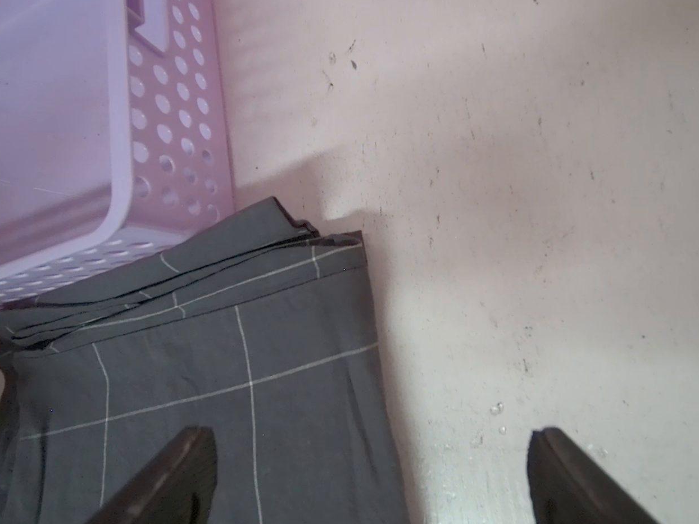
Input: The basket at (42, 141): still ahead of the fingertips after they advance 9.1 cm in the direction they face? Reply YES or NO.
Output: YES
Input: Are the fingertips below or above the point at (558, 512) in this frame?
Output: The fingertips appear above the point at (558, 512) in the frame.
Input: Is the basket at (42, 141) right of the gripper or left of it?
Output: The side of the gripper that the basket at (42, 141) is on is the left.
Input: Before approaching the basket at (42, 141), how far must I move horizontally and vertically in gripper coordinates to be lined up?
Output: The alignment correction needed for the basket at (42, 141) in the gripper frame is 25.4 cm to the left and 2.1 cm up.
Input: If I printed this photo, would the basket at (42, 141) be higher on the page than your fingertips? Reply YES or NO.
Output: YES.
